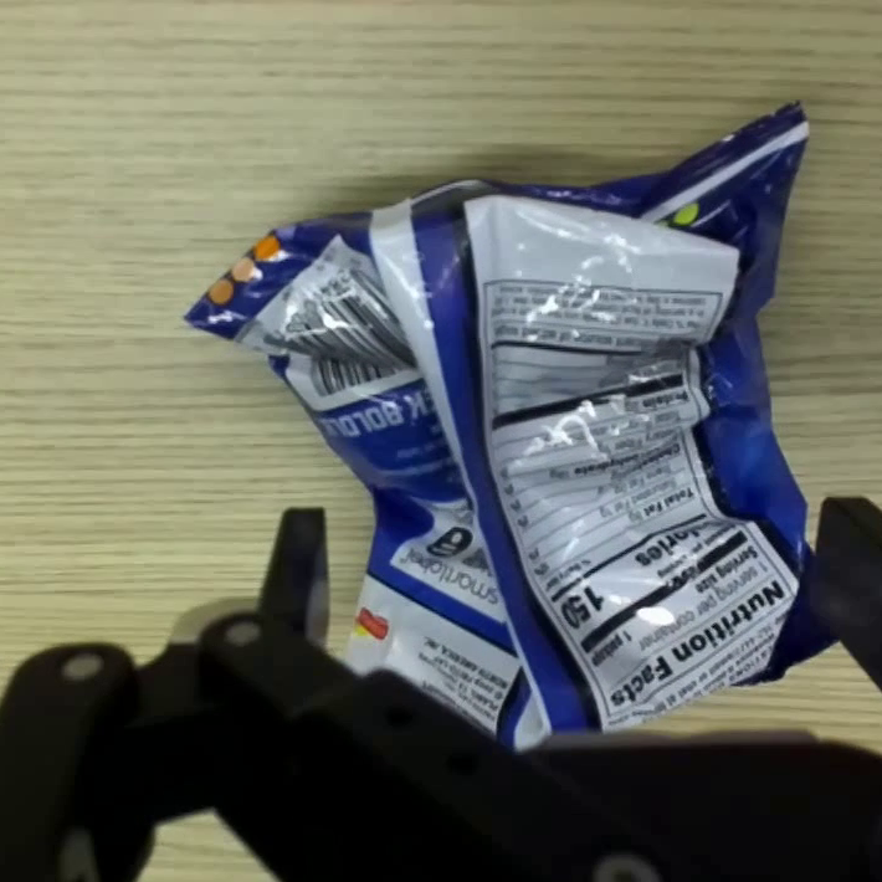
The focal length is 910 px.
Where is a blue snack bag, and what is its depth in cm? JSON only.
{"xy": [577, 296], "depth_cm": 17.0}
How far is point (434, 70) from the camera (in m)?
0.20
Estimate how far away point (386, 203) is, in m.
0.21
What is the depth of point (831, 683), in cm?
25.2
